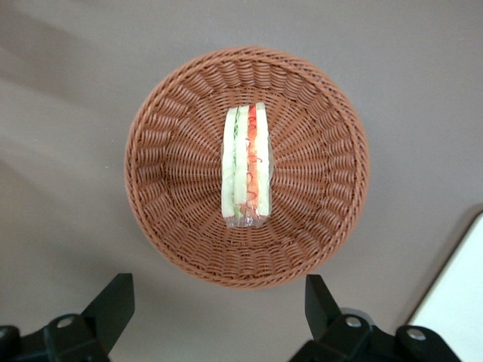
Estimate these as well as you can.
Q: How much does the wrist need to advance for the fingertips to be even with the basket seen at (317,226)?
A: Close to 22.1 cm.
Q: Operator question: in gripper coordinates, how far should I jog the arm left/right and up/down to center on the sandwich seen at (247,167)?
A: The gripper should go 1.7 cm right and 4.7 cm up.
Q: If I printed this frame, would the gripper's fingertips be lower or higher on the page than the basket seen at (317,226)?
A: In the frame, the gripper's fingertips appear lower than the basket seen at (317,226).
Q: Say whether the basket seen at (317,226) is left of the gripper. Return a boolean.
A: False
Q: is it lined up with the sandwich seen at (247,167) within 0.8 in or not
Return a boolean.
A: False
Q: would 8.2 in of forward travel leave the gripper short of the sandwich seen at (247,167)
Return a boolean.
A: False
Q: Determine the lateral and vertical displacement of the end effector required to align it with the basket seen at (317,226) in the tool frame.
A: The alignment correction needed for the basket seen at (317,226) in the gripper's frame is 11.2 cm right and 4.0 cm down.
